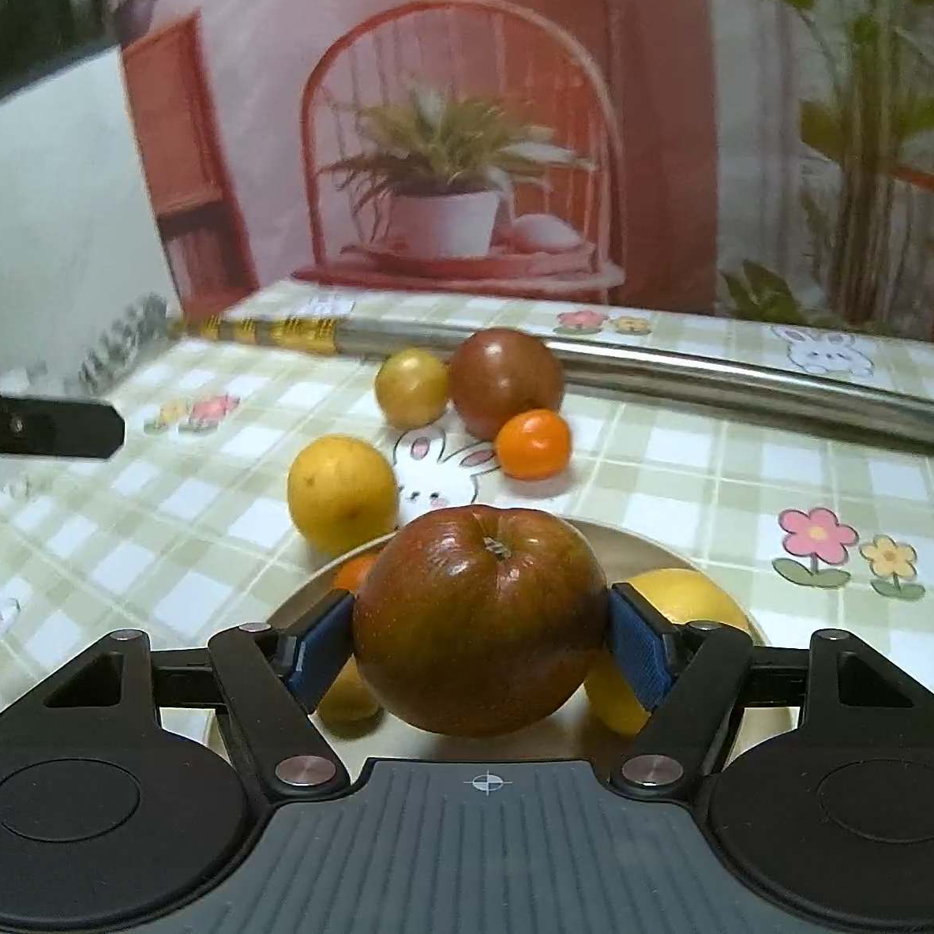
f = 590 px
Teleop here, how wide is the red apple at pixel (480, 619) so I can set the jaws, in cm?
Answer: 5.5
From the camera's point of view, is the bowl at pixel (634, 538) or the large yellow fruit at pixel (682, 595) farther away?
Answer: bowl
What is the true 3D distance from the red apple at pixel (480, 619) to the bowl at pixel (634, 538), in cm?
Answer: 13.5
